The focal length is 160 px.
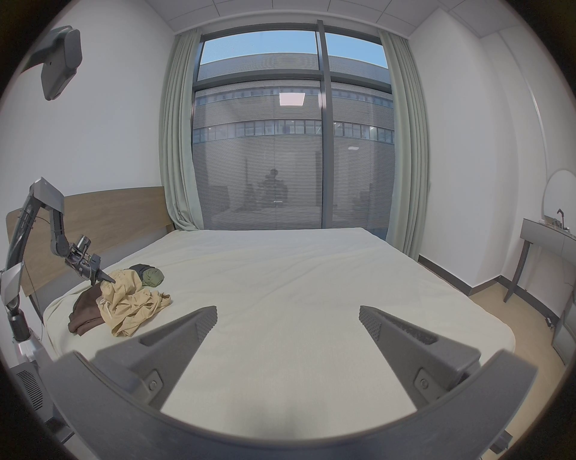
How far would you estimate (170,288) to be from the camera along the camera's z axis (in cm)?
55.3

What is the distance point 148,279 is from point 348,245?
1.170 m

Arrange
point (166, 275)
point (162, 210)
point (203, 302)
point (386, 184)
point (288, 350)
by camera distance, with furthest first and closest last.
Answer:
1. point (386, 184)
2. point (162, 210)
3. point (166, 275)
4. point (203, 302)
5. point (288, 350)

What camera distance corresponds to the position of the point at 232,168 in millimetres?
1455

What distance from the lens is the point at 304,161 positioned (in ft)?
4.826

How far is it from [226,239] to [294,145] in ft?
3.565

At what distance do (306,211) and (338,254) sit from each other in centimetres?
81.0

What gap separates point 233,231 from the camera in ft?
4.533

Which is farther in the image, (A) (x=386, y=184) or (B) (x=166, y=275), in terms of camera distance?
(A) (x=386, y=184)

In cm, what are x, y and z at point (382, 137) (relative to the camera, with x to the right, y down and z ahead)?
(98.7, -96.2, 129.7)

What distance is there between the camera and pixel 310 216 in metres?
1.627

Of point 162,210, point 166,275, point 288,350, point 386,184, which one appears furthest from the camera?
point 386,184

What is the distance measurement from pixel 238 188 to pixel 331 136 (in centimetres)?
103.8

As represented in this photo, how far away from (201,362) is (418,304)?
700 mm

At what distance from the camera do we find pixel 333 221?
151.6 cm

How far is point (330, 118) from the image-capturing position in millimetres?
1235

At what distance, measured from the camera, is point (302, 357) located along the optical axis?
314 millimetres

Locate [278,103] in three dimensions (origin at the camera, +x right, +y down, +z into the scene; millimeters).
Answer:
(-90, -1273, 1295)

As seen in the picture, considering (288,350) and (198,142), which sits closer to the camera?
(288,350)

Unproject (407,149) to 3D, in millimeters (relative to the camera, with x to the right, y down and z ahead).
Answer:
(1165, -787, 1167)

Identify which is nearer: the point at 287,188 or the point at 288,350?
the point at 288,350

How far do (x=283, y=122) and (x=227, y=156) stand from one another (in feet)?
2.172

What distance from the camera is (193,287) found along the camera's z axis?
0.578 metres
